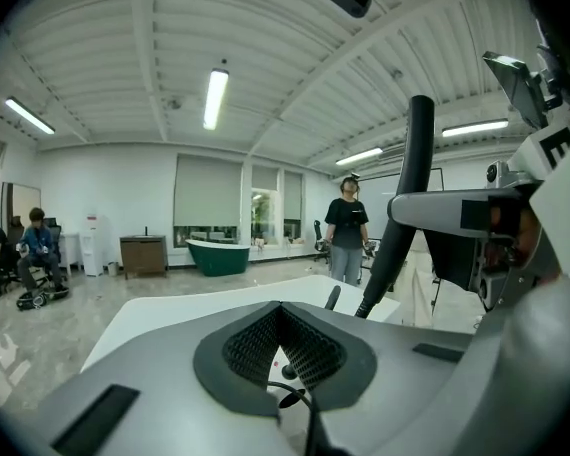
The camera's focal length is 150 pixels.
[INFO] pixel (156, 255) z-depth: 2.03 meters
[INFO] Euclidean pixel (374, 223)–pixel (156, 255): 3.43 meters
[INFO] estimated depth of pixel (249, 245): 3.55 meters
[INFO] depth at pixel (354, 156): 2.93 meters
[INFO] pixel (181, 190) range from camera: 2.74 meters
